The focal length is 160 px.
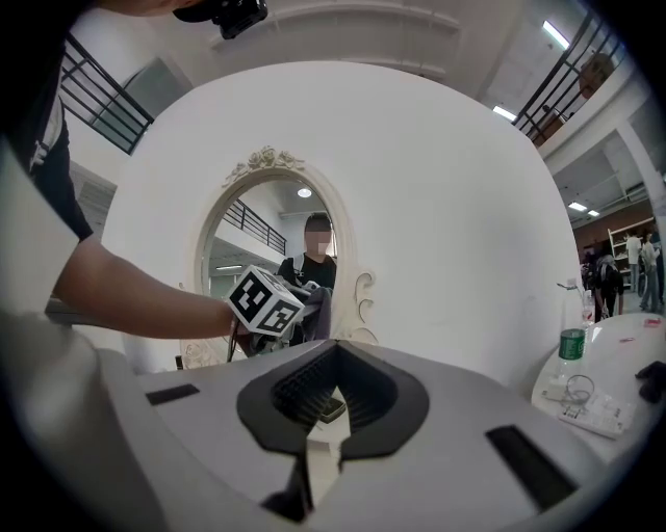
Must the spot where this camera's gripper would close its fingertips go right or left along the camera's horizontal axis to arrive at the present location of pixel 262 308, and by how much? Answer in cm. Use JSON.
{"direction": "left", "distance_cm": 8.3}

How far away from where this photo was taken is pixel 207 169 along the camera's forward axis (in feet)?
1.485

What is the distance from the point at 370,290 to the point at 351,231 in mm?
149

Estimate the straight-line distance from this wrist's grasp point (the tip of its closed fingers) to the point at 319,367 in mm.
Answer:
26

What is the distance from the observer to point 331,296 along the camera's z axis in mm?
351

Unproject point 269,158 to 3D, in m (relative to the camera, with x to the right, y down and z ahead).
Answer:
(-0.210, -0.334, 0.417)

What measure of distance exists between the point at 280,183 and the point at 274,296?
0.440 meters

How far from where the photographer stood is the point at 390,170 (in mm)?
403

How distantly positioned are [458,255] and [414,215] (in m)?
0.160

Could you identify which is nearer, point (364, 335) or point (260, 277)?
point (260, 277)

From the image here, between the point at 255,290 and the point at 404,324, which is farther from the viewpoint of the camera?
the point at 404,324

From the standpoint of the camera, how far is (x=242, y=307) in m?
0.181

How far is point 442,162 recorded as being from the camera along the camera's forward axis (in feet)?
1.339

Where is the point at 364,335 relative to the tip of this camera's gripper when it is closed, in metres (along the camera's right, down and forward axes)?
(0.073, 0.108, 0.233)

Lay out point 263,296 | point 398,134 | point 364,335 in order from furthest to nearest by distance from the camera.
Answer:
point 398,134 → point 364,335 → point 263,296

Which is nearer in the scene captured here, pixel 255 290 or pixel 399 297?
pixel 255 290

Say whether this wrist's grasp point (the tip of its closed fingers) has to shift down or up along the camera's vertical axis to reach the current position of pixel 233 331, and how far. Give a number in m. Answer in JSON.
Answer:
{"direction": "down", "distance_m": 0.062}

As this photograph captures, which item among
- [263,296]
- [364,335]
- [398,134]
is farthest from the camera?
[398,134]

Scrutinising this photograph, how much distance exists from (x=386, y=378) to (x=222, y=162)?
73.5cm

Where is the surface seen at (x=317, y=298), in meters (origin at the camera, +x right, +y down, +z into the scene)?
(-0.039, 0.074, 0.336)

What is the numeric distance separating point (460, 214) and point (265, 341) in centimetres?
57.4

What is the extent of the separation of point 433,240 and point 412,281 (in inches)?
4.86

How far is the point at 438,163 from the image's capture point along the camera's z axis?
407 millimetres

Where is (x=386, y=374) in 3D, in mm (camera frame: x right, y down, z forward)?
(23, 50, 61)

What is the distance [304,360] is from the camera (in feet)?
0.251

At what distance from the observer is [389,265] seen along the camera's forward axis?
14.15 inches

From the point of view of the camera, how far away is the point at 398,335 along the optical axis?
337 mm
